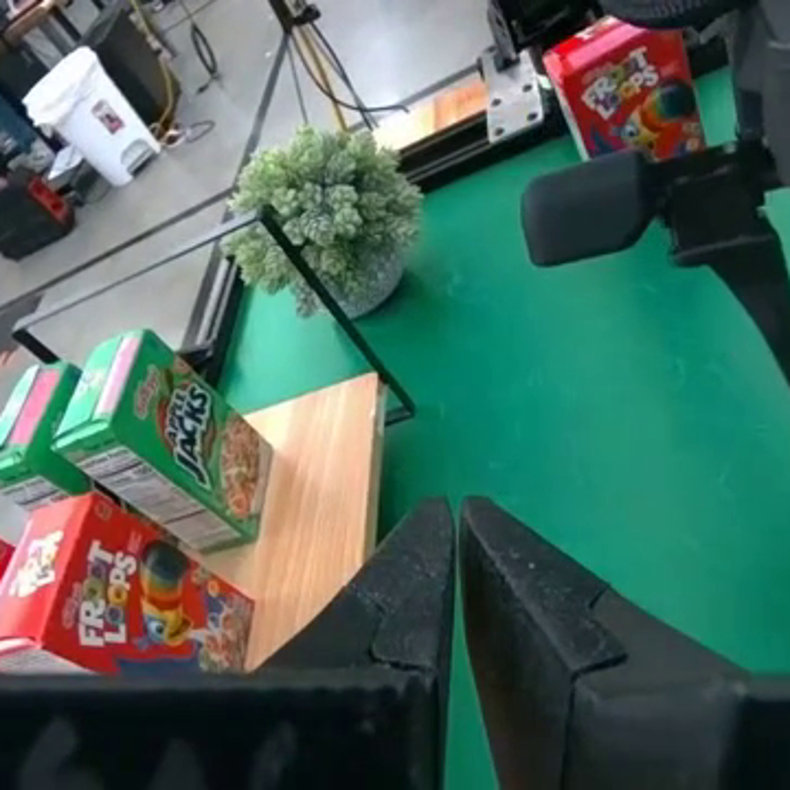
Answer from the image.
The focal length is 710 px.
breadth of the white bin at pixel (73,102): 35.0 cm.
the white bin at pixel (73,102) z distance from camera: 343.1 cm.
